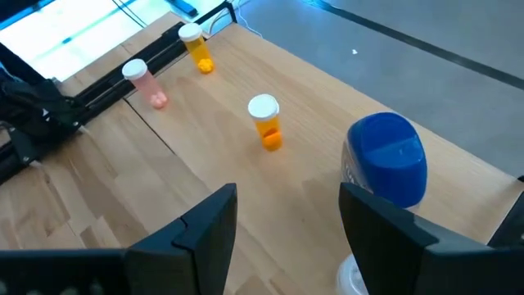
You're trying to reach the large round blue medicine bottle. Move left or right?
right

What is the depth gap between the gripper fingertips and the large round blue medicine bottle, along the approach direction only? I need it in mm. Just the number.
52

